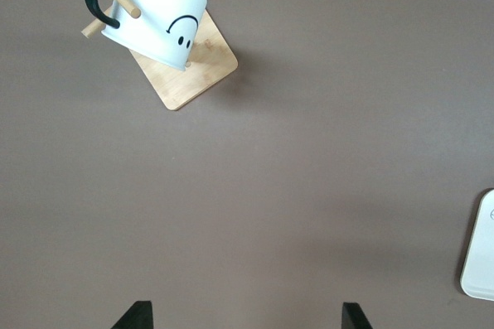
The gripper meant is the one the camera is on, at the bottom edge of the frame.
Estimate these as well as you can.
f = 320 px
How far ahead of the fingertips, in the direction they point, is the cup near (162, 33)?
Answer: 16.5 centimetres.
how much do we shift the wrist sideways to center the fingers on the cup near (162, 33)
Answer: 9.2 centimetres to the left.
